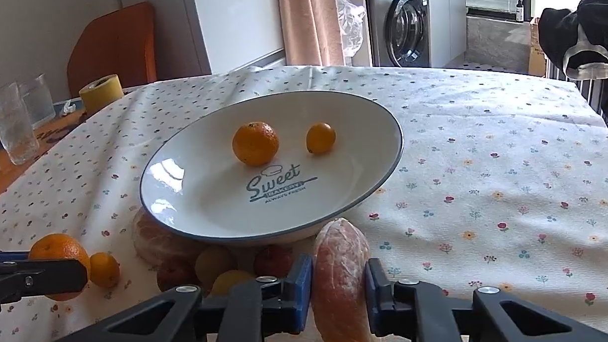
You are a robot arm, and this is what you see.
Suppose another picture is butted against this photo's right edge. Is the white plate @ 196,186 nearer that shared border than the opposite edge? No
If you counted objects on each side of the photo's vertical midline, which side's count, right or left, would include the white plate @ 196,186? Left
Suppose a radar at the camera lens pinged once. Would the echo off the orange @ 254,144 arrive after the echo off the peeled pomelo segment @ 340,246? Yes
